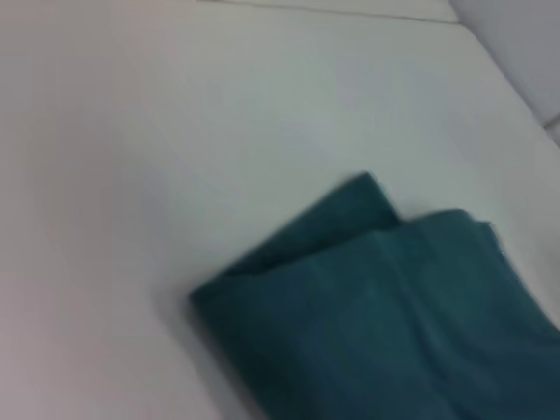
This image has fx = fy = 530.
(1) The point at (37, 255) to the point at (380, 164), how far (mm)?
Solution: Just about 271 mm.
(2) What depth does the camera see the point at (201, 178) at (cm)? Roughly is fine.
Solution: Looks like 30 cm.
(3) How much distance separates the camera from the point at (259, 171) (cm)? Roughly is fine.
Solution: About 33 cm from the camera.
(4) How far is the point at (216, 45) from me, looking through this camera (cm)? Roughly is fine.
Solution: About 38 cm from the camera.
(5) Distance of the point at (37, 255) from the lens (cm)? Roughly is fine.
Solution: Maybe 23 cm.
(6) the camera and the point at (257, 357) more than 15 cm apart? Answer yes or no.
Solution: yes
